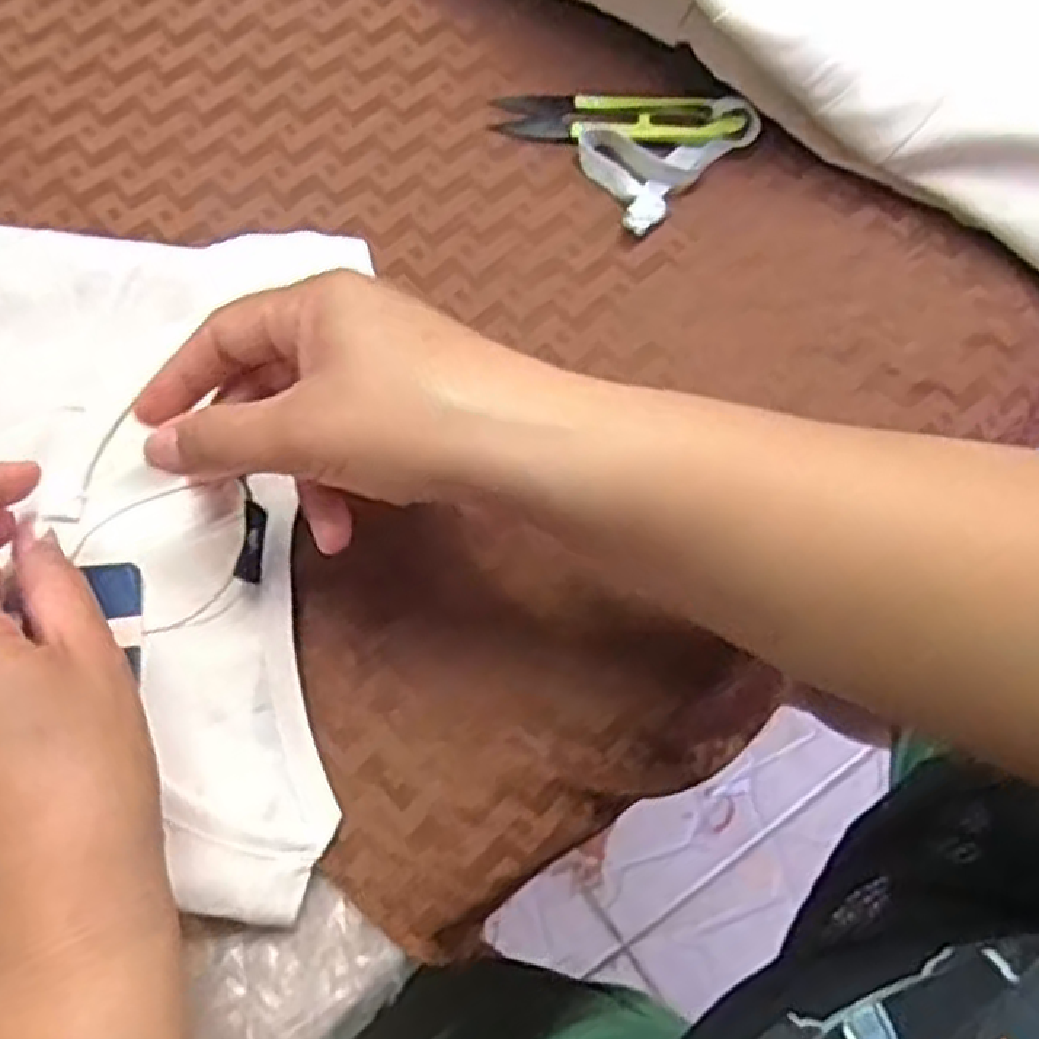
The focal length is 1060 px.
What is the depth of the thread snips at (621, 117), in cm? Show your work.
Endpoints: (493, 107), (749, 116)
True size: about 10.4 cm
Apparent size = sqrt((749 - 493)^2 + (116 - 107)^2) = 256 px
Depth = focal length * true size / apparent size = 1060 * 10.4 / 256 = 43.1 cm
